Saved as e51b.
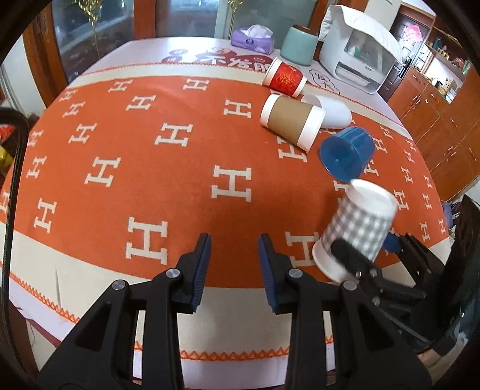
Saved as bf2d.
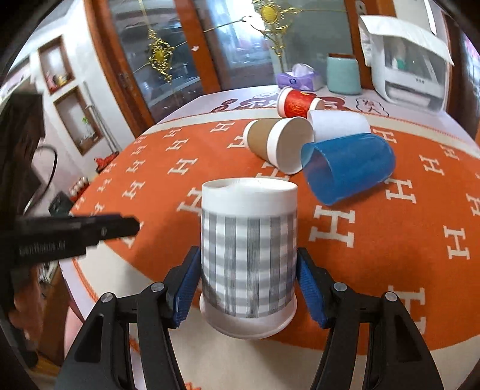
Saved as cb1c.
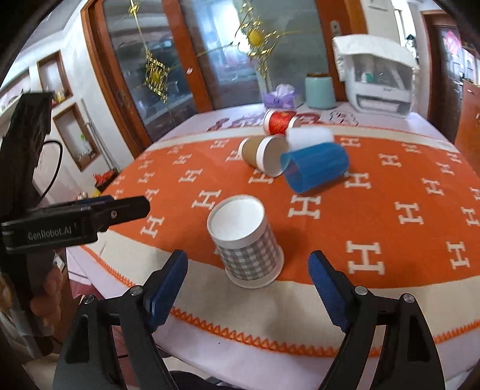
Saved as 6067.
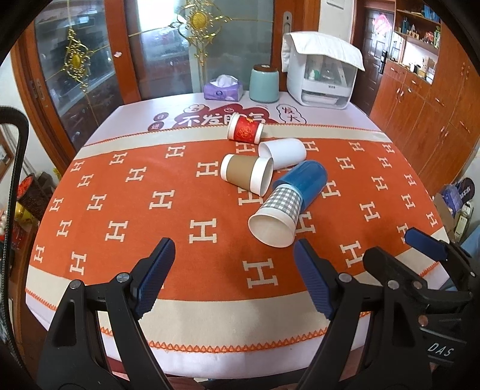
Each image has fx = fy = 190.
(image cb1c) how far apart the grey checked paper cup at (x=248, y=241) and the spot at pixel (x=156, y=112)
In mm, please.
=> 1309mm
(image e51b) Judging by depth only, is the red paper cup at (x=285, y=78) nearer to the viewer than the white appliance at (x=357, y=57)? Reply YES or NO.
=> YES
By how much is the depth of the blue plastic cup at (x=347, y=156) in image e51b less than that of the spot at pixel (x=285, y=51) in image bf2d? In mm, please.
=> 311mm
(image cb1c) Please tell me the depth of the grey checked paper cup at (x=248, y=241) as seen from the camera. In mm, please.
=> 150mm
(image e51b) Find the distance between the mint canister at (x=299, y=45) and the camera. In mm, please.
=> 431mm
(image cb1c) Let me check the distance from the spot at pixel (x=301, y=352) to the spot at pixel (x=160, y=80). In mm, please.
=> 1284mm
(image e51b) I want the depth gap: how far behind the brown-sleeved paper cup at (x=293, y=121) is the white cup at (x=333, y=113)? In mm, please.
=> 35mm
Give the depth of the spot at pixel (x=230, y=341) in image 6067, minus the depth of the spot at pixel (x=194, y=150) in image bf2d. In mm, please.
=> -158mm
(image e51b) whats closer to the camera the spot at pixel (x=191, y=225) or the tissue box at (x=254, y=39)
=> the spot at pixel (x=191, y=225)
